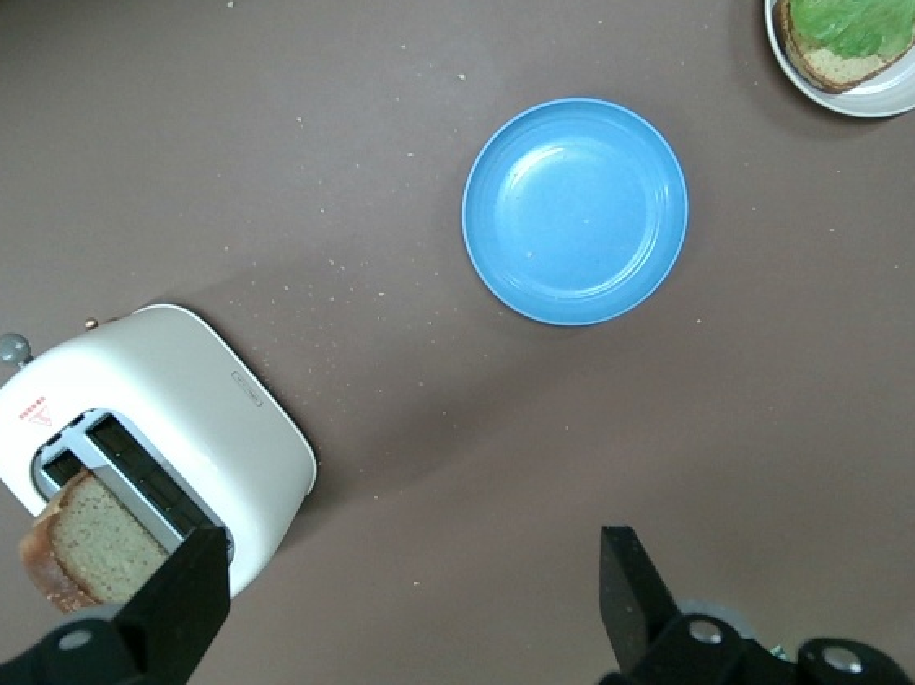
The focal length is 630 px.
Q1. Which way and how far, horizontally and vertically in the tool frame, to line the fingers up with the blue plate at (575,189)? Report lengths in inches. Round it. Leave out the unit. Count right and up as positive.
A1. 5, 5

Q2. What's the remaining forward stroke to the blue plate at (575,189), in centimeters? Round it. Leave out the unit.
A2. 41

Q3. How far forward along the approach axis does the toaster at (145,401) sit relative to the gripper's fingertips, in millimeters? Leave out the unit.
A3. 270

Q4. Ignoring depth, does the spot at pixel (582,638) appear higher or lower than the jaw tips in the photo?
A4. lower

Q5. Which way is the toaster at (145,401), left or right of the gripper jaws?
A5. left

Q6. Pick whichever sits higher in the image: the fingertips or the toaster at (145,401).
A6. the toaster at (145,401)

